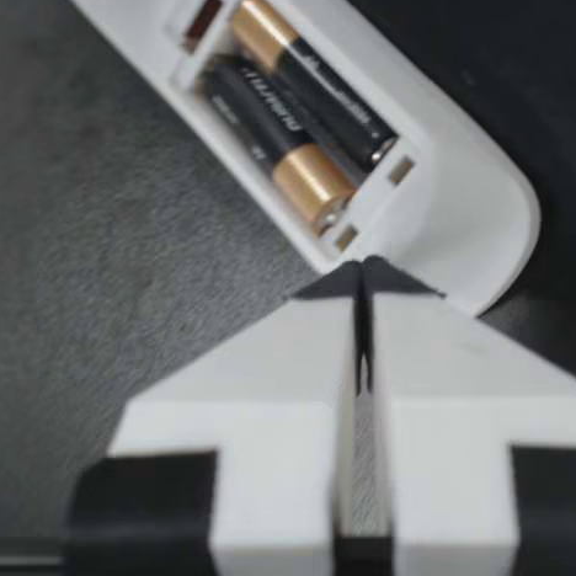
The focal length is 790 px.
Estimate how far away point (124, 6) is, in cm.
19.0
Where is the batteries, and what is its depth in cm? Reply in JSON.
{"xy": [289, 115], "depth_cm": 17.6}
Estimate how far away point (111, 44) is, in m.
0.229
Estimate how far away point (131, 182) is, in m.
0.232
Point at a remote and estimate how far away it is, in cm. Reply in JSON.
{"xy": [474, 218], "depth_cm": 16.3}
